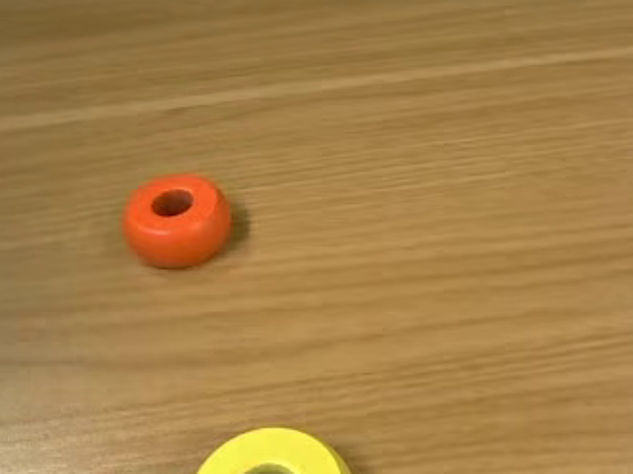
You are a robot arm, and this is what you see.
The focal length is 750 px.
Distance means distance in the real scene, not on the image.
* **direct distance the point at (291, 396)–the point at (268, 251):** 3.0 inches
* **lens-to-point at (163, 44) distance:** 17.9 inches
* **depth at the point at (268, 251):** 12.2 inches
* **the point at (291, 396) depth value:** 10.0 inches
